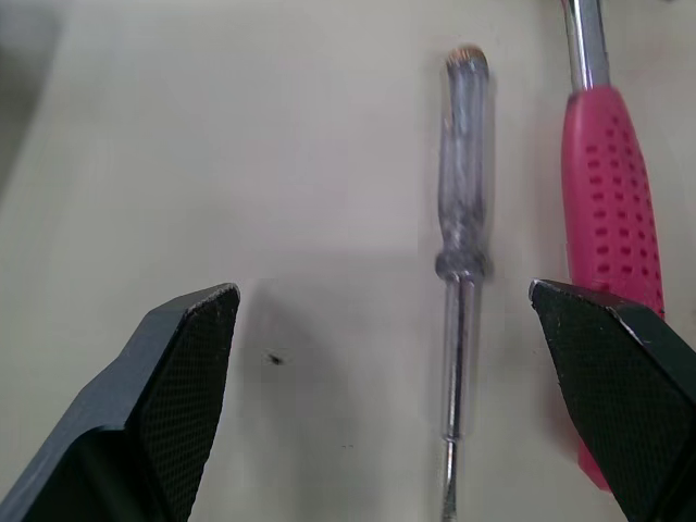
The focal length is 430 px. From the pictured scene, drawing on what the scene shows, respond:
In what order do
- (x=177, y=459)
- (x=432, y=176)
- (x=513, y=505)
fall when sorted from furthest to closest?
(x=432, y=176), (x=513, y=505), (x=177, y=459)

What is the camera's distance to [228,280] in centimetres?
10.6

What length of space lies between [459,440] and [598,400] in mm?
32

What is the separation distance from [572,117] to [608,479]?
0.278 feet

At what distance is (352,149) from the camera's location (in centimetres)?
11.5

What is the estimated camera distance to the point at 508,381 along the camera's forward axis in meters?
0.098

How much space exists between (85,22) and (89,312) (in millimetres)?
92

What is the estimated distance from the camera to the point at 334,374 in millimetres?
99

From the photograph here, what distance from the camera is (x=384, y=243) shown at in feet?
0.354

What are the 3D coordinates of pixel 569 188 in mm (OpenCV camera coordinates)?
(54, -18, 105)

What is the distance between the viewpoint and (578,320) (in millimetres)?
81

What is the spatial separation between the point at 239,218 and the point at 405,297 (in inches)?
1.86

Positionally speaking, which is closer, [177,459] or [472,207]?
[177,459]

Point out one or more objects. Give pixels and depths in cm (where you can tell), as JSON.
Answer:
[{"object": "pink handle", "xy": [609, 218], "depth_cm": 9.9}, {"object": "clear screwdriver", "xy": [464, 195]}]

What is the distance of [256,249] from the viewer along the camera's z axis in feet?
0.354

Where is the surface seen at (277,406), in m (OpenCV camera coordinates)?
(-0.017, 0.033, 0.097)

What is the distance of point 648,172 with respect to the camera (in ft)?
0.368
